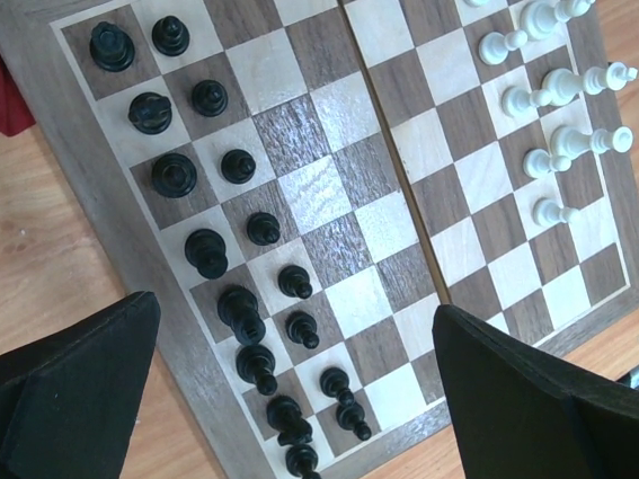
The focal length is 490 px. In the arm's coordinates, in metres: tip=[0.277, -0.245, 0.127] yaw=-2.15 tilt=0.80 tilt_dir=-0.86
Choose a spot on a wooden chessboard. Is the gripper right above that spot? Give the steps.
Wooden chessboard: pixel (365, 118)
Spot straight below the gripper: (245, 266)
Offset right in the image ≈ 0.058 m
Offset up in the image ≈ 0.072 m
Image right, in the arm's axes = (cos(yaw), sin(yaw)) = (cos(-2.15), sin(-2.15)) = (-0.547, -0.837)
Image up, in the arm's axes = (-sin(yaw), cos(yaw)) = (0.837, -0.547)
Move = offset right × image right + offset up × image up = 0.058 × (-0.547, -0.837) + 0.072 × (0.837, -0.547) = (0.029, -0.088) m
Goal = tip + move = (0.277, -0.245) + (0.029, -0.088) = (0.306, -0.333) m
Distance to move = √(0.029² + (-0.088)²) = 0.093 m
Lined up (within 0.02 m)? 0.093 ≥ 0.02, so no
